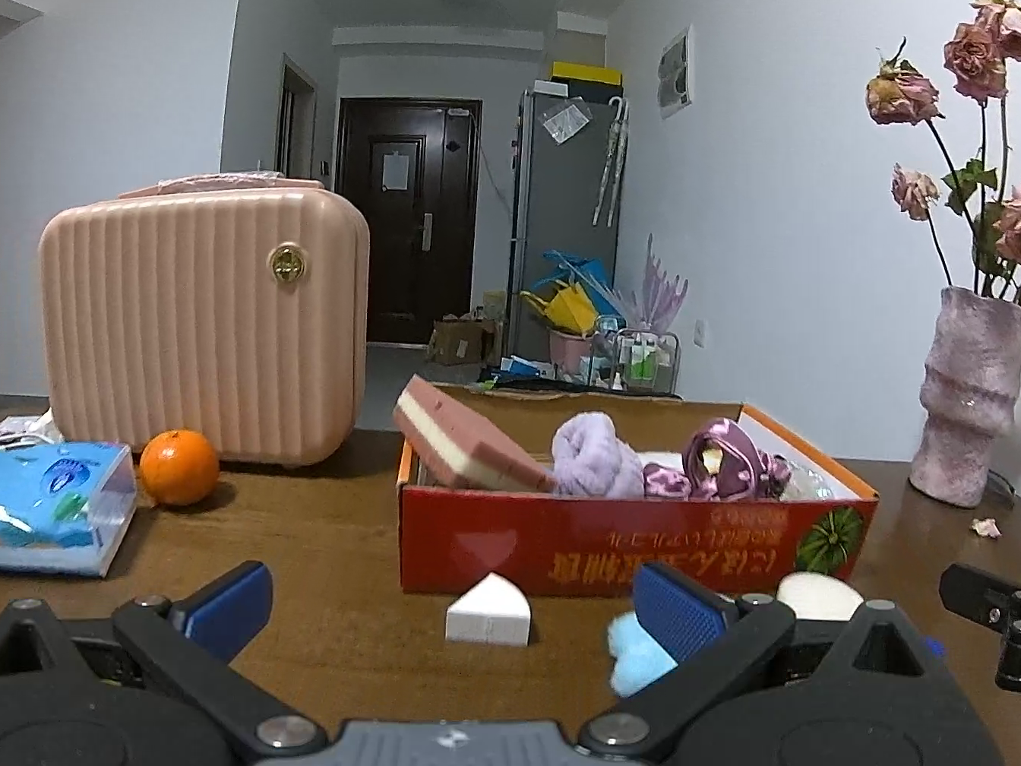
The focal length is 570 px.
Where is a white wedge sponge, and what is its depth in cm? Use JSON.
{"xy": [487, 612], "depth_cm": 28.7}
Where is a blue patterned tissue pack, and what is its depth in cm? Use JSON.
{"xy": [33, 508], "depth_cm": 28.1}
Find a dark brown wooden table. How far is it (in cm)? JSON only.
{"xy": [322, 565], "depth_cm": 35.2}
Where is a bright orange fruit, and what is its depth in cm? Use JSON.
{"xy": [179, 467], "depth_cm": 39.0}
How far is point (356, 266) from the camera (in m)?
0.456
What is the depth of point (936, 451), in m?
0.484
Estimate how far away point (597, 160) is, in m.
2.760
